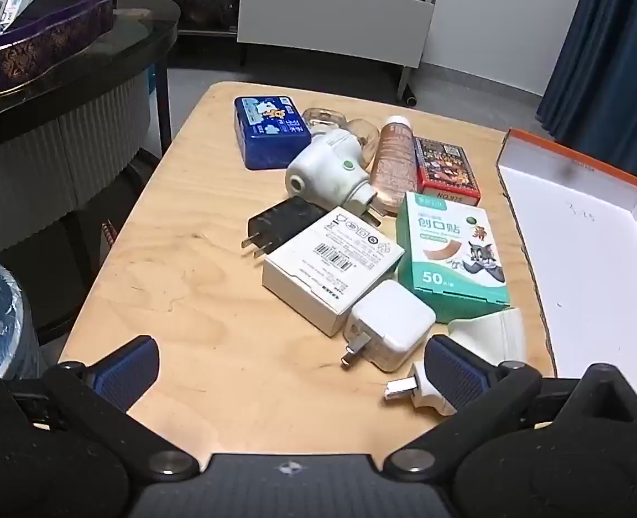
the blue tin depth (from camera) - 33.3 cm
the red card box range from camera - 36.6 cm
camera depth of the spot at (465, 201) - 35.4 cm
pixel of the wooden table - (184, 253)
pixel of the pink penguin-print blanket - not in the image
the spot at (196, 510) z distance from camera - 4.7 cm
